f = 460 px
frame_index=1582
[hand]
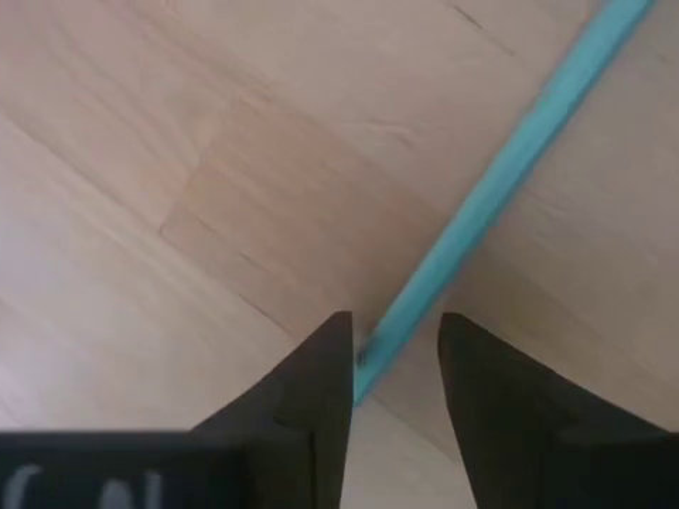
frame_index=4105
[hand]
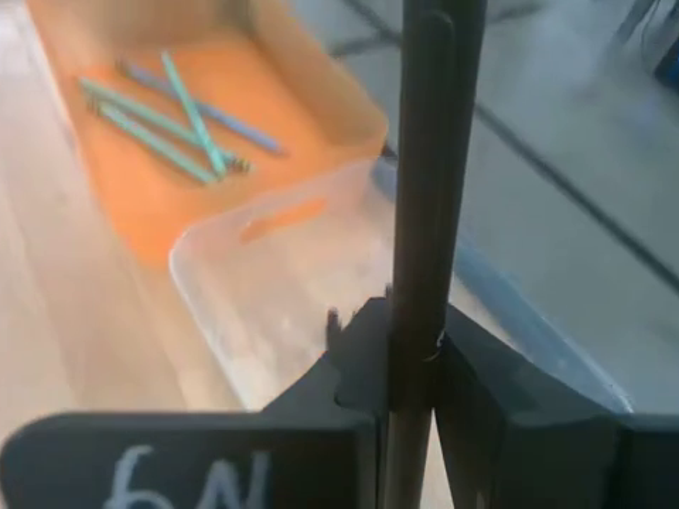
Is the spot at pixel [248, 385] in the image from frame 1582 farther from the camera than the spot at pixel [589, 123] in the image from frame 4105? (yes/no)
No.
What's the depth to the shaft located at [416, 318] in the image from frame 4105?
82 millimeters.
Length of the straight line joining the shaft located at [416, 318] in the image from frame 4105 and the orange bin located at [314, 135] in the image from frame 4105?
347 millimeters.
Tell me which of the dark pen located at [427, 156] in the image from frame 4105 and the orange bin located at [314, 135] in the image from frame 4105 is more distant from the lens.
The orange bin.
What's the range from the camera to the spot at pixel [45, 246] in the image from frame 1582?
120 millimeters.
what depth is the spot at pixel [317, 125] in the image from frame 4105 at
411 millimeters.
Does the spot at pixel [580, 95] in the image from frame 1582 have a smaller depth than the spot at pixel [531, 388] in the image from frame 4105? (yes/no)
No.
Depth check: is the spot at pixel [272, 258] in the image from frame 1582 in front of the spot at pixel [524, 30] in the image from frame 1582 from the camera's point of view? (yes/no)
No.
